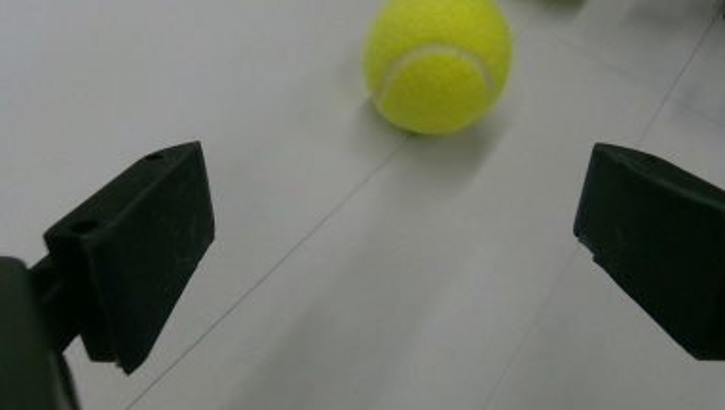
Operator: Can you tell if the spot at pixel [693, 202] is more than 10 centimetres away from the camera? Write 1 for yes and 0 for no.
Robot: 0
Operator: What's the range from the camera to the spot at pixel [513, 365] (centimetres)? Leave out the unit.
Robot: 15.3
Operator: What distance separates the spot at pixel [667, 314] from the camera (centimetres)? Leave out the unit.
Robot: 7.4
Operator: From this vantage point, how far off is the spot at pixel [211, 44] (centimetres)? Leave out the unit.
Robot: 22.7
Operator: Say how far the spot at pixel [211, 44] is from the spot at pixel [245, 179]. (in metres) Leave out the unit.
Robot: 0.093
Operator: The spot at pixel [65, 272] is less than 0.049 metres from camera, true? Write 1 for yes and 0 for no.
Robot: 0
